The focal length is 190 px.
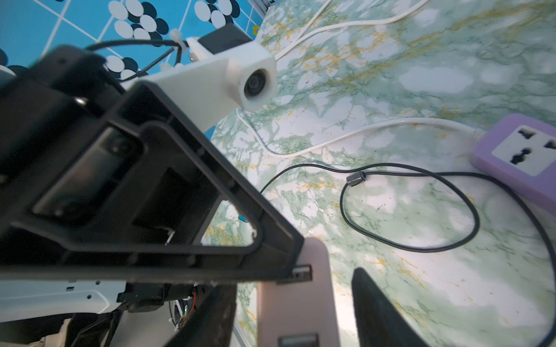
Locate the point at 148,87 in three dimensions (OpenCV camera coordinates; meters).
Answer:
(-0.050, -0.027, 0.068)

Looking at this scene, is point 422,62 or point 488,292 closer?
point 488,292

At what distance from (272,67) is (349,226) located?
0.702 feet

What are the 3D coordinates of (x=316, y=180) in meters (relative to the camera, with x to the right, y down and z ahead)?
(0.047, 0.016, 0.325)

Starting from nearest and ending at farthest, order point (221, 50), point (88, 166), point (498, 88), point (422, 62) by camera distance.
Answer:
point (88, 166) < point (221, 50) < point (498, 88) < point (422, 62)

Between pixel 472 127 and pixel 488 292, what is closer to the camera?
pixel 488 292

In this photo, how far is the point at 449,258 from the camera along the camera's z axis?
200mm

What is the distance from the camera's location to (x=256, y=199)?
67mm

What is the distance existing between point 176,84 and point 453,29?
35.3cm

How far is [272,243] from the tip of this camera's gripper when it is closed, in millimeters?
43

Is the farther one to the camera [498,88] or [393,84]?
[393,84]

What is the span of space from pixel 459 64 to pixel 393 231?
215mm

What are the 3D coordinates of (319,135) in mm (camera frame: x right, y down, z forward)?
(55, -57, 349)

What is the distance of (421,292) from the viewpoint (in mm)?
206

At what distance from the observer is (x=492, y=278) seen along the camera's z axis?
178 millimetres

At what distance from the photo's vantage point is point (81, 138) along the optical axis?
0.060m

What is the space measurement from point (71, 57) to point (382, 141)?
0.297m

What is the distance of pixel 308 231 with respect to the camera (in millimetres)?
307

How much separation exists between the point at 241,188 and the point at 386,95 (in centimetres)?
30.0

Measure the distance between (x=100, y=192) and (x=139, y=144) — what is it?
18mm

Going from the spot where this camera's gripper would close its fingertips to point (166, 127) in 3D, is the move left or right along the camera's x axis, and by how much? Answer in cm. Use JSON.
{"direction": "left", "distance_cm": 4.4}

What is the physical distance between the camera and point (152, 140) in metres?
0.069

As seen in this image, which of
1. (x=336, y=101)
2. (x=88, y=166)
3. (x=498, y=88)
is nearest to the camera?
(x=88, y=166)

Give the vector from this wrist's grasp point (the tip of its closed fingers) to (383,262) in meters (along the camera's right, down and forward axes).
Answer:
(0.114, 0.053, 0.139)

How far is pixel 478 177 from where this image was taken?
20.4cm

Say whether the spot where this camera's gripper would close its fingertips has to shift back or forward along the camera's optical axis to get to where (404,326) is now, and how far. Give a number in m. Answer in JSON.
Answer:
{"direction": "back", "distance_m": 0.032}

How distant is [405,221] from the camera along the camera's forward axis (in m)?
0.232
